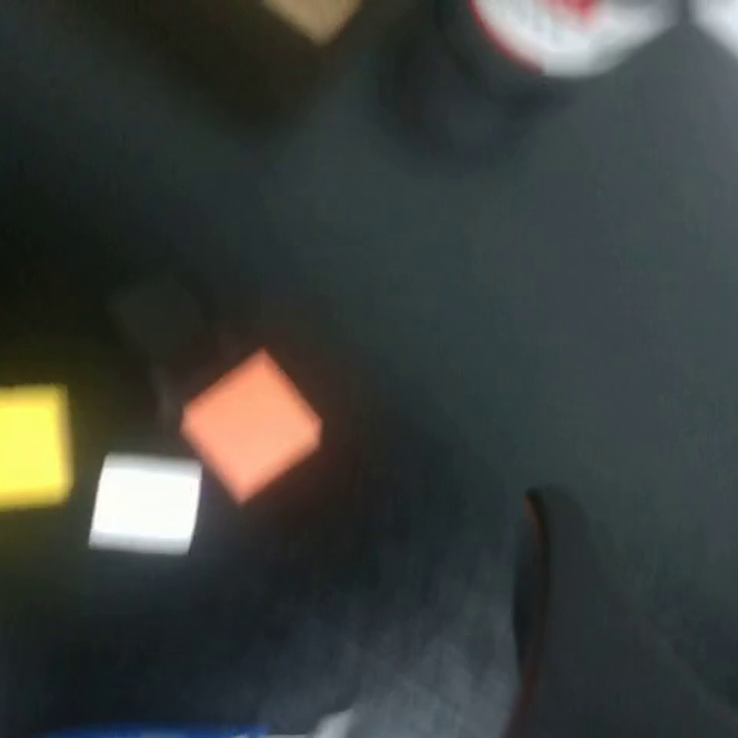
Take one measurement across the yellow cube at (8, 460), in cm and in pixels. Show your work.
Physical size ≈ 4.1 cm
Endpoints: (3, 389), (12, 507)
Size in pixels = √((12 - 3)² + (507 - 389)²) = 118 px
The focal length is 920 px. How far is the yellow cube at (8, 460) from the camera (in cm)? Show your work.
Depth = focal length · physical size / size in pixels = 920 · 4.1 / 118 = 32.0 cm
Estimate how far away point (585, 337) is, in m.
0.380
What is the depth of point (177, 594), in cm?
33.5
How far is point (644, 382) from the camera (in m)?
0.384
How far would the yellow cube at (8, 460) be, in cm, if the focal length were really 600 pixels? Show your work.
Depth = focal length · physical size / size in pixels = 600 · 4.1 / 118 = 20.8 cm
